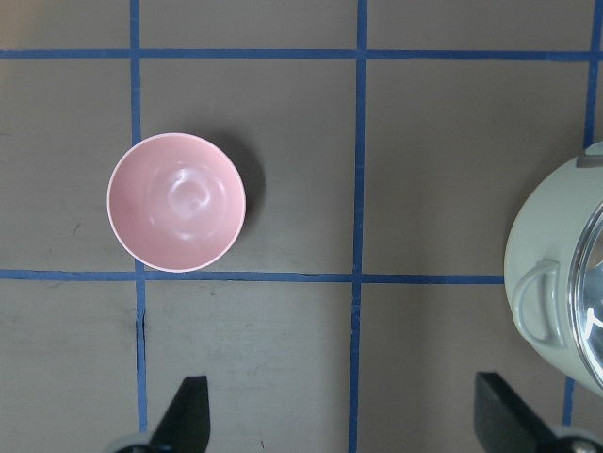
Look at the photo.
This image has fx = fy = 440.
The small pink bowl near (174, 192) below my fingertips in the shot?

no

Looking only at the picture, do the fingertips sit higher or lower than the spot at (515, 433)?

higher

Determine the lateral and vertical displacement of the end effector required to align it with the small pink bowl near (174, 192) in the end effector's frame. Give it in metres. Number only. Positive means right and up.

(-0.153, 0.060)

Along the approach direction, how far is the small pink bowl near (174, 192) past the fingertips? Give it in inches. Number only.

12.4

